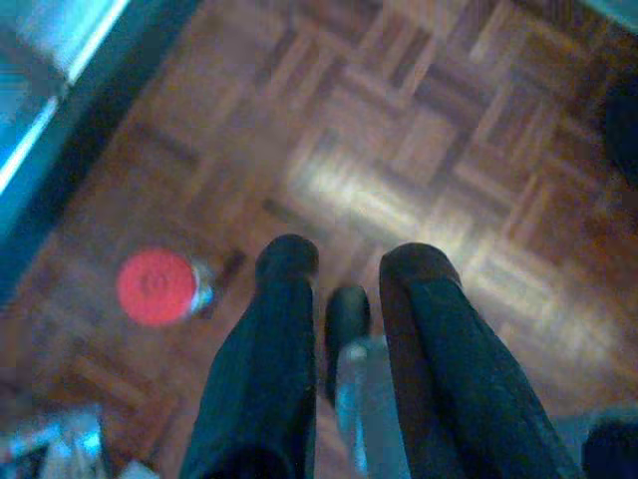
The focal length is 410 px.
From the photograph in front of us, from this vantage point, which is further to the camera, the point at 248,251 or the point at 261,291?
the point at 248,251

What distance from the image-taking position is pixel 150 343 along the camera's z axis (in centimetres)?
60.8

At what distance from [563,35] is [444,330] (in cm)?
80.4

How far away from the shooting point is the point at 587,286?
656 mm

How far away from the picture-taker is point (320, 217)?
64.1 centimetres

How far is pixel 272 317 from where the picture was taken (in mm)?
68

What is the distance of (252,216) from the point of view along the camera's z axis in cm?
63.3

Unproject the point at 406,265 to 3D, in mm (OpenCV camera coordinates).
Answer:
(19, 6, 87)

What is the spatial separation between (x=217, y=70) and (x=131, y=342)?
0.448 meters

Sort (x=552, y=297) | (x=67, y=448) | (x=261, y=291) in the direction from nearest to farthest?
1. (x=261, y=291)
2. (x=67, y=448)
3. (x=552, y=297)

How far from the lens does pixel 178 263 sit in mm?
494

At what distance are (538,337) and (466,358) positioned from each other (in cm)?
68.9

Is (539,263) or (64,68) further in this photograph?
(539,263)

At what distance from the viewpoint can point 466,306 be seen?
70mm

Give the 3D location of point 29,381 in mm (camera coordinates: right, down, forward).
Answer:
(-432, 210, 597)

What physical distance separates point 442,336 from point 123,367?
0.652 metres

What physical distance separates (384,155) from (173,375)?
18.57 inches

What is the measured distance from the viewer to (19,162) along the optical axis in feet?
1.831

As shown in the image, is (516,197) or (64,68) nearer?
(64,68)

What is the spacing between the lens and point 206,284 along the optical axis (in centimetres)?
57.5

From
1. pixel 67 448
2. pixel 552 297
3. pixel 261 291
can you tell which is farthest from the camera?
pixel 552 297

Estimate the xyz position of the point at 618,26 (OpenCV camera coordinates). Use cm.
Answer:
(50.6, -36.2, 67.6)

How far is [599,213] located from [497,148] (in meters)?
0.203
